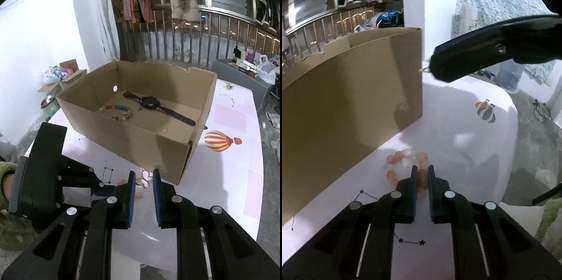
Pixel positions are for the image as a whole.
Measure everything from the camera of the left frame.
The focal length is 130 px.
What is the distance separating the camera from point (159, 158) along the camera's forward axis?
16.4cm

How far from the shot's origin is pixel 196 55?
5.402ft

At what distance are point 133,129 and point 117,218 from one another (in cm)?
10.0

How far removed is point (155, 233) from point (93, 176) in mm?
124

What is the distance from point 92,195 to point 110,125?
0.415ft

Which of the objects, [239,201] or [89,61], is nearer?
[239,201]

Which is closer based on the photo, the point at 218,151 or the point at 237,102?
the point at 218,151

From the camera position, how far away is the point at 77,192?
21.1 cm

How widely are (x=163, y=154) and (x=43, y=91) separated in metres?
1.398

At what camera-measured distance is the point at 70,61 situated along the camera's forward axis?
43.13 inches

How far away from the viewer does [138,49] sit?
78.34 inches

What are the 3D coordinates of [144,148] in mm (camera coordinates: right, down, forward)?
(5, 11, 169)

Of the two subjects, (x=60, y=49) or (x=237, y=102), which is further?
(x=60, y=49)

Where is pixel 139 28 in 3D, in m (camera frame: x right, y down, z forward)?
(-0.020, -1.890, 1.659)

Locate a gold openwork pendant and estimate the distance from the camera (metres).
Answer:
(144,178), 0.217 metres

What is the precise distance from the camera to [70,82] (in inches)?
43.89

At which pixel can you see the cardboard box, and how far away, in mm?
(144, 137), 148 mm

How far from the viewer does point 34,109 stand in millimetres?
1148

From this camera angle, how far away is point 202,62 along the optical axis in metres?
1.692
